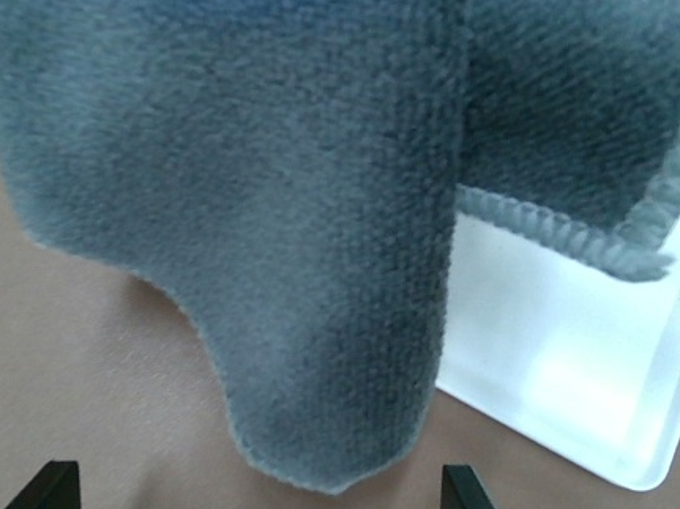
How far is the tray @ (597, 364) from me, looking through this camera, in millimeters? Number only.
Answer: 213
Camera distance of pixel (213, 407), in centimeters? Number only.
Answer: 20.0
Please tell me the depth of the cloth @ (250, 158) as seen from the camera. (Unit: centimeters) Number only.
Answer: 10.2
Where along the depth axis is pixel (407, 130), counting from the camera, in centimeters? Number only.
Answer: 9.0
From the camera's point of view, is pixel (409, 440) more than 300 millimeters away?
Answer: no
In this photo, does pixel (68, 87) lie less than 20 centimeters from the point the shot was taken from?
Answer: yes
